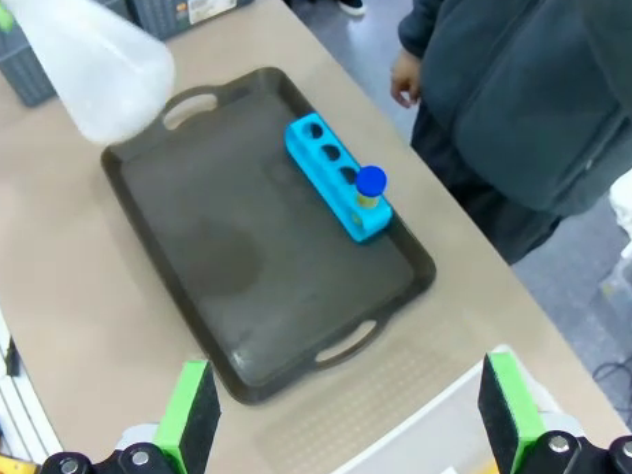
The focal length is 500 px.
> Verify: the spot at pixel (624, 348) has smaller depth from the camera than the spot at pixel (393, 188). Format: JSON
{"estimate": false}
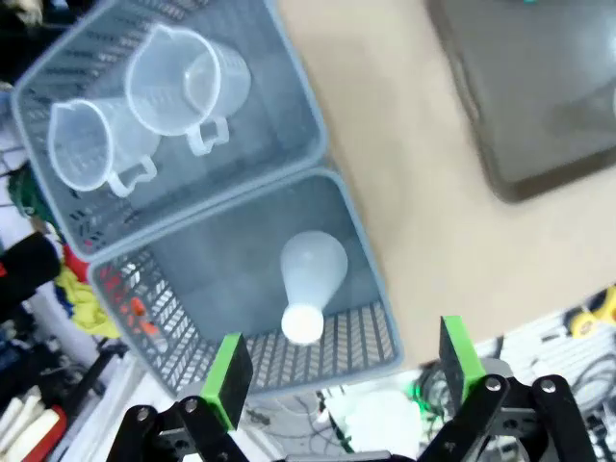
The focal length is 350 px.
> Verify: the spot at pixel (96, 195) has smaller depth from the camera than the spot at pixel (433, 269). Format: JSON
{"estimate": true}
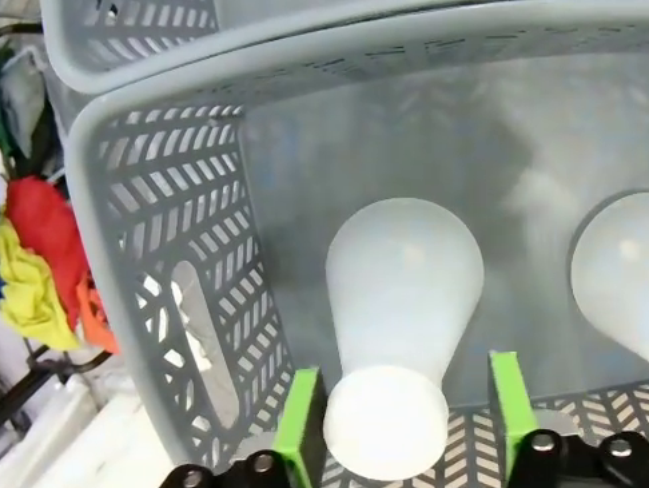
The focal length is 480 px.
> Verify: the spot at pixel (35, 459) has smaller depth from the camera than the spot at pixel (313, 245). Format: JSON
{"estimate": false}
